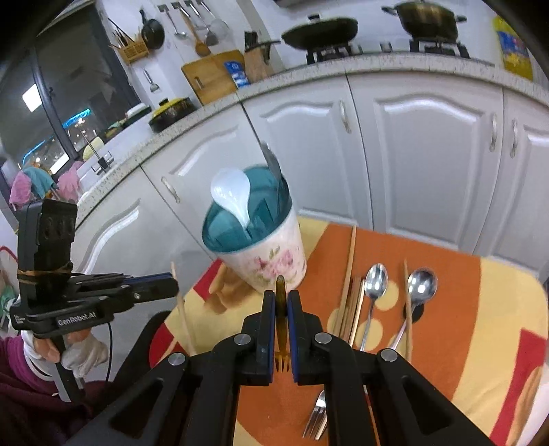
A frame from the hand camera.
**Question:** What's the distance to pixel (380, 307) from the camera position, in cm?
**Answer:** ~22.5 centimetres

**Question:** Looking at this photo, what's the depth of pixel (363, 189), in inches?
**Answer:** ~27.6 inches

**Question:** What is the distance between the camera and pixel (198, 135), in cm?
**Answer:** ~62.4 centimetres

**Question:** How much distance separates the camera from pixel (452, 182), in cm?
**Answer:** ~44.1 centimetres

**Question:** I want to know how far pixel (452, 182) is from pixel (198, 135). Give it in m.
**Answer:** ~0.826 metres

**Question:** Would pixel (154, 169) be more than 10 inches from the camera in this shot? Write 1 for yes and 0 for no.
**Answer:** 1

